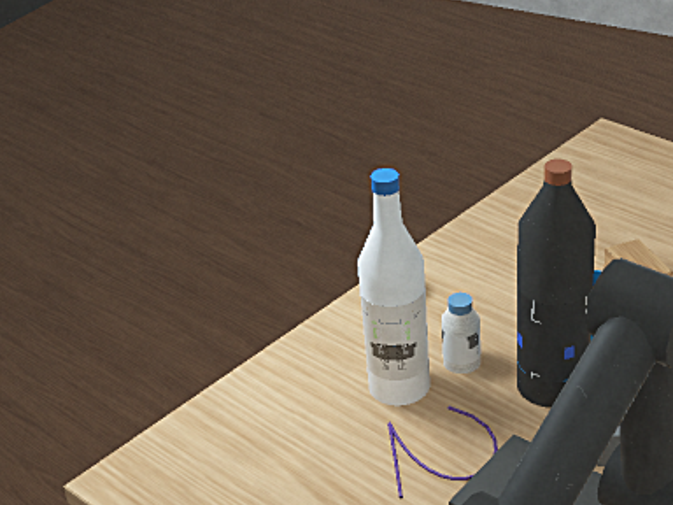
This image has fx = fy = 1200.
How far is the point at (x=454, y=204) from the point at (x=579, y=477)? Give it in meters. Leave out the unit.
Answer: 2.13
Tell me how far into the scene the point at (x=453, y=312) sits, measured from the camera. Give it in meters. Leave out the unit.
Answer: 1.45
Find the distance between the point at (x=398, y=381) and the camera. Give it in meters. Leave out the unit.
Answer: 1.43
